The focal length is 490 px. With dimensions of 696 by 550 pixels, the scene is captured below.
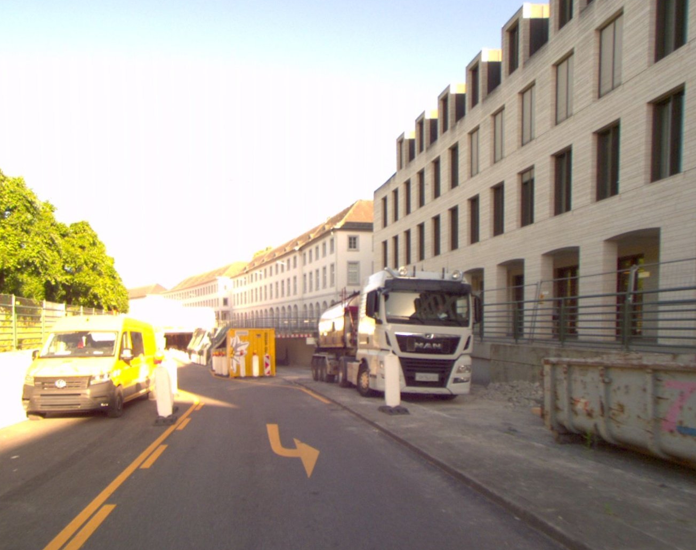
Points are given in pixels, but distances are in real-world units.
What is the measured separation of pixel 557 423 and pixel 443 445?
160 centimetres

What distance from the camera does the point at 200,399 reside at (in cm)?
1481

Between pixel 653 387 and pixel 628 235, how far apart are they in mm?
14363

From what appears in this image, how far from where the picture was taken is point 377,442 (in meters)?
7.96

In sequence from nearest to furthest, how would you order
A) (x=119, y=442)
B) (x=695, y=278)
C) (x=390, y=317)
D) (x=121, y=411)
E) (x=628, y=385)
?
(x=628, y=385) → (x=119, y=442) → (x=121, y=411) → (x=390, y=317) → (x=695, y=278)

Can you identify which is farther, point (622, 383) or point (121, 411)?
point (121, 411)

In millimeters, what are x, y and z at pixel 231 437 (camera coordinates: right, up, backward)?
(-2173, -2979, -8355)

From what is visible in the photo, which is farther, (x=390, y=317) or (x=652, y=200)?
(x=652, y=200)

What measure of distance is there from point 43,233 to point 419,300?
75.9 ft

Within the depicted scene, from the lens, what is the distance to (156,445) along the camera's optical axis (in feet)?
25.5

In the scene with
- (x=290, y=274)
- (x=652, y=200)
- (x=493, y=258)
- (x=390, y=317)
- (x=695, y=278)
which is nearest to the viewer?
(x=390, y=317)

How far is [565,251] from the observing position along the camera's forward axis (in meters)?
22.1

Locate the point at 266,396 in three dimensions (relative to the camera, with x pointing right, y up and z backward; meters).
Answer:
(-2.77, -4.04, -15.58)

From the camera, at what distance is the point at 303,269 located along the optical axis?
230ft

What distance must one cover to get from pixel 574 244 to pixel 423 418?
13.6 meters

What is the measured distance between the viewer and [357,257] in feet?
186

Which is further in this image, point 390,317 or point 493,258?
point 493,258

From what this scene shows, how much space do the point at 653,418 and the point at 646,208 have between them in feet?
45.8

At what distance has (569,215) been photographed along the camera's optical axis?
21311mm

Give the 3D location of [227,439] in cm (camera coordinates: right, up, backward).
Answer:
(-219, -295, -816)

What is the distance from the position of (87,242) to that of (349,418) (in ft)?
119

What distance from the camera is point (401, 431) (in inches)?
331

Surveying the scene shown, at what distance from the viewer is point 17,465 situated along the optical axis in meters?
6.23
